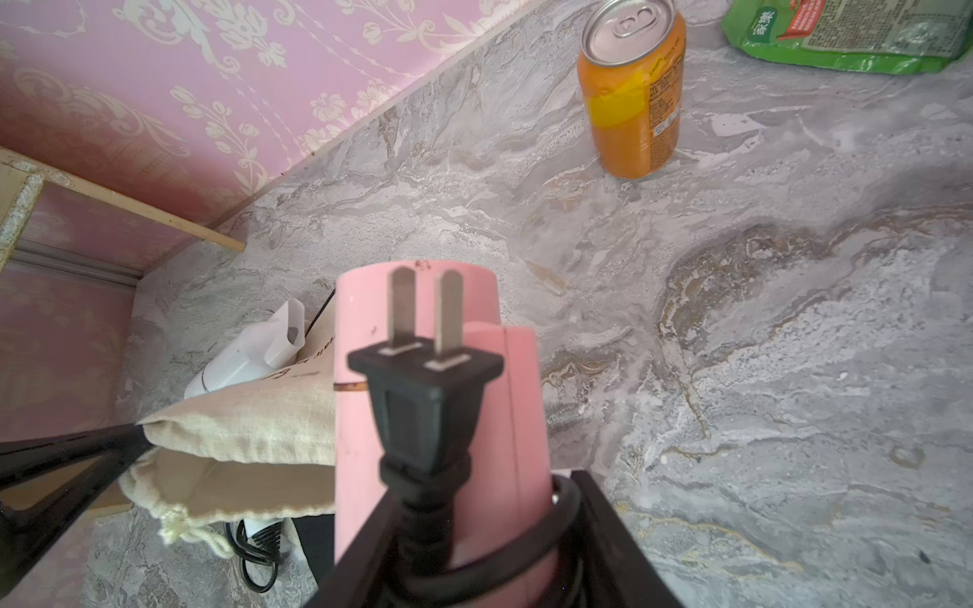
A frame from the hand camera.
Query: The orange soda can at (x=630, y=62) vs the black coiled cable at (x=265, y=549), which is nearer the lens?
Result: The orange soda can.
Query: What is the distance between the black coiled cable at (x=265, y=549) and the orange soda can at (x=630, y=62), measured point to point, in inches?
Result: Approximately 19.6 inches.
